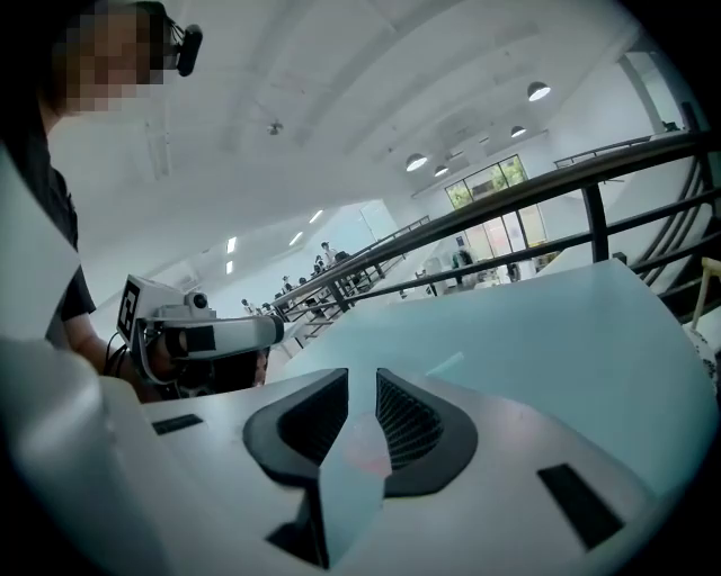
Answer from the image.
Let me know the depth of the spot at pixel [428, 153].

494.9 cm from the camera.

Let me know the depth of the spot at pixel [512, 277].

454.6 cm from the camera.

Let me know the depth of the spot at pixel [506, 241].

604.0 cm from the camera.

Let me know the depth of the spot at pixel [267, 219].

260.7 cm from the camera.

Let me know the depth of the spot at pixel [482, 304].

47.1 cm from the camera.

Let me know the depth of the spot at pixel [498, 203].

44.2 cm from the camera.

